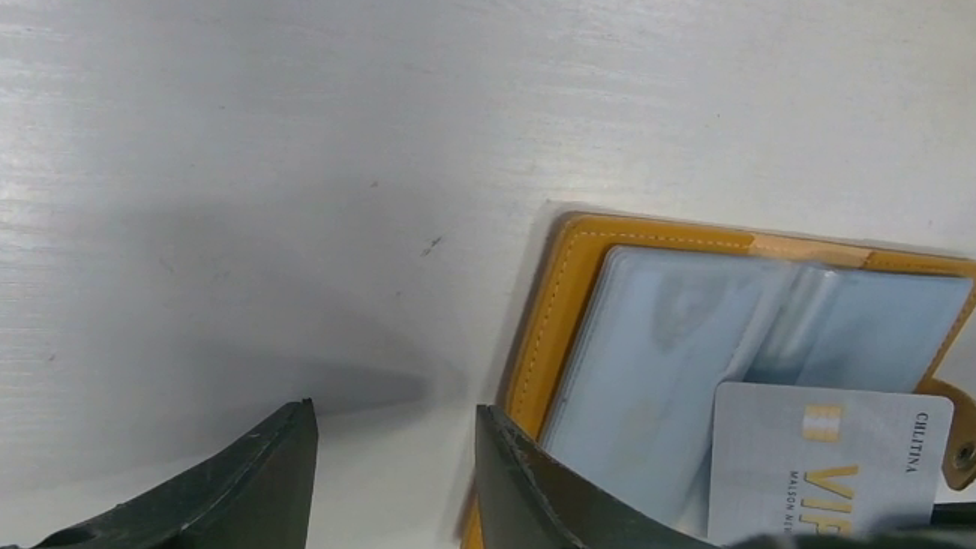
If the pale VIP credit card at pixel (825, 453) and the tan-orange wallet were packed into a tray keeping their left-to-right order from the photo, which end would the pale VIP credit card at pixel (825, 453) go in, right or left? right
Scanning the gripper left-to-right across the camera view, does it line up with the tan-orange wallet before or after crossing where it is now? after
Someone directly in front of the camera, looking back at it, wants to face the pale VIP credit card at pixel (825, 453). Should they turn right or left? left
